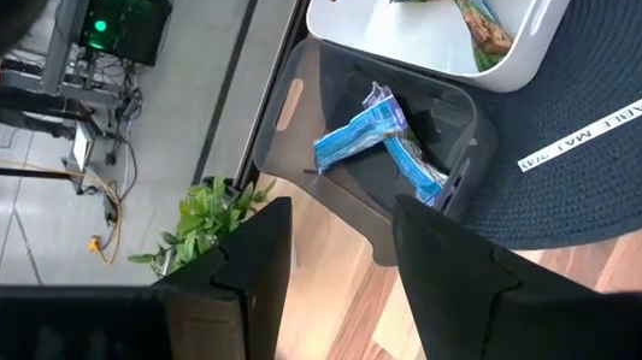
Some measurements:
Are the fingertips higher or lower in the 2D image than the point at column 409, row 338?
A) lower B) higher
B
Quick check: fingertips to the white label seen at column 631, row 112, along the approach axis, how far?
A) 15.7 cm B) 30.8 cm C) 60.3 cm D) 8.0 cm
A
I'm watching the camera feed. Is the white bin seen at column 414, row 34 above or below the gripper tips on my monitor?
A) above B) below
A
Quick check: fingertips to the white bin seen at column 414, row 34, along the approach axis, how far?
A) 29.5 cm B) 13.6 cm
A
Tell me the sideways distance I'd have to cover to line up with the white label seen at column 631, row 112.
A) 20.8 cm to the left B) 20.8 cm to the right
B
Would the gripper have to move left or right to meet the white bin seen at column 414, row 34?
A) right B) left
A
